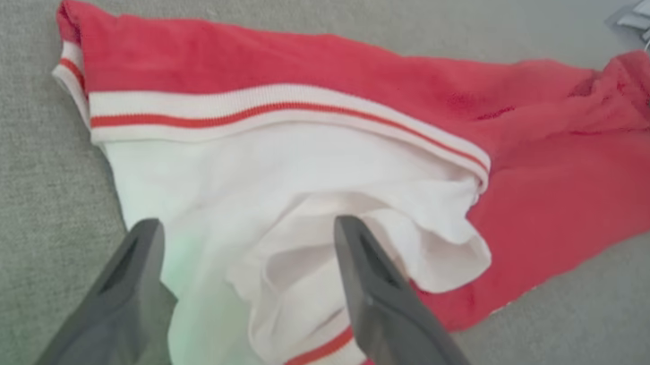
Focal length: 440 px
Of pixel x=15, y=230 and pixel x=72, y=134, the lower depth value goes to pixel x=15, y=230.
Of pixel x=134, y=233 and pixel x=248, y=253, the lower depth value goes to pixel x=134, y=233.
The 3D distance between pixel x=276, y=202 and pixel x=15, y=230 comes to 0.080 metres.
From where the picture was taken, pixel x=81, y=232 is about 0.130 metres away.
